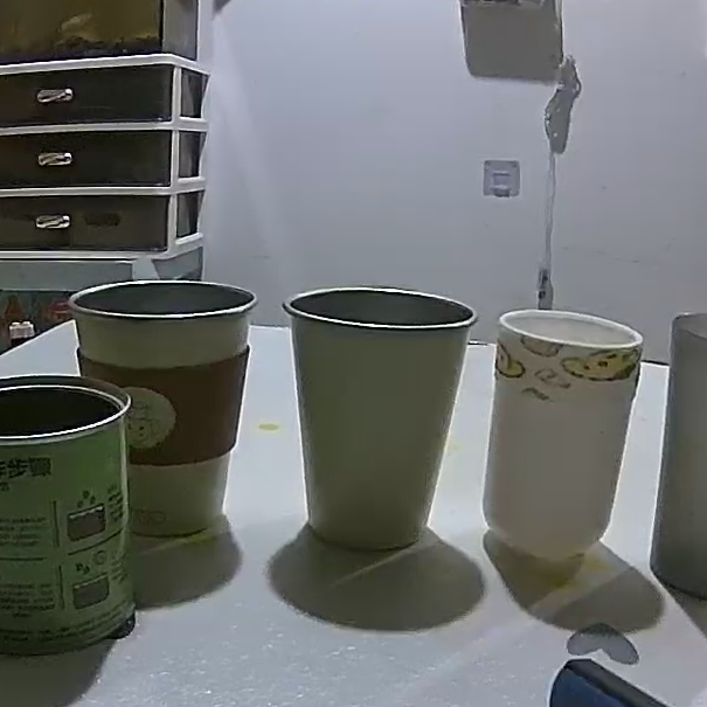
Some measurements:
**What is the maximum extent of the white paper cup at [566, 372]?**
111mm

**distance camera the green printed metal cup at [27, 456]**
278mm

